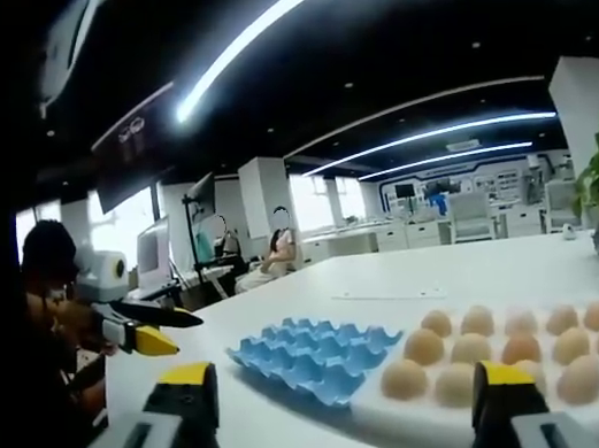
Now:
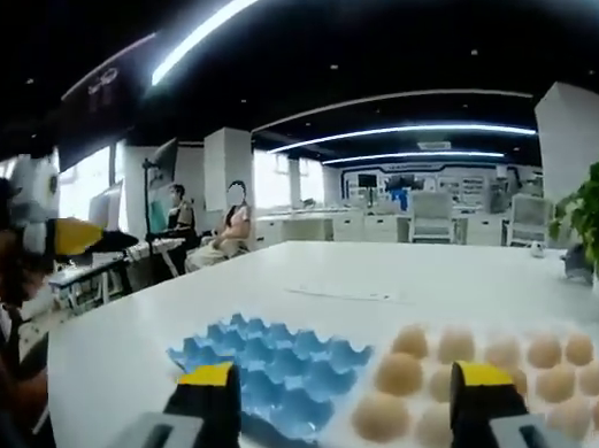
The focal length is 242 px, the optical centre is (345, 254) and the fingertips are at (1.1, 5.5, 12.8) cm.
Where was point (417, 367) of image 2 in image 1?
[440, 341]
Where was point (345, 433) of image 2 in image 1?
[374, 395]
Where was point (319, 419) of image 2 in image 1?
[352, 388]
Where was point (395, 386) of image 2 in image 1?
[419, 356]
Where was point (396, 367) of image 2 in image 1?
[419, 339]
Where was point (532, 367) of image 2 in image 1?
[548, 335]
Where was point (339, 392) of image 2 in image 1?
[372, 366]
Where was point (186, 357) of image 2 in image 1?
[243, 353]
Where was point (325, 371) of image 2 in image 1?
[363, 353]
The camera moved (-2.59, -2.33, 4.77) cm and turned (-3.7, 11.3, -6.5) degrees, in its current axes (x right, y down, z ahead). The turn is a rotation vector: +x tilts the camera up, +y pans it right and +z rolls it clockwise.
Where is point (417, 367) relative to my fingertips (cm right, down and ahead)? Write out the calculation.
In image 1: (440, 341)
Lens distortion: too large to triangulate
Depth by eye ≈ 19.2 cm
Right of the camera ≈ 6.4 cm
Down from the camera ≈ 10.0 cm
Offset = (right, down, depth) − fingertips = (6.4, 10.0, 19.2) − (1.1, 5.5, 12.8) = (5.3, 4.5, 6.4) cm
Between the fingers? no
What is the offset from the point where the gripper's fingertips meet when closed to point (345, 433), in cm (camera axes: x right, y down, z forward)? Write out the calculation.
In image 1: (374, 395)
Lens distortion: too large to triangulate
Depth by eye ≈ 14.5 cm
Right of the camera ≈ 0.0 cm
Down from the camera ≈ 13.4 cm
Offset = (right, down, depth) − fingertips = (0.0, 13.4, 14.5) − (1.1, 5.5, 12.8) = (-1.1, 7.9, 1.7) cm
Between the fingers? no
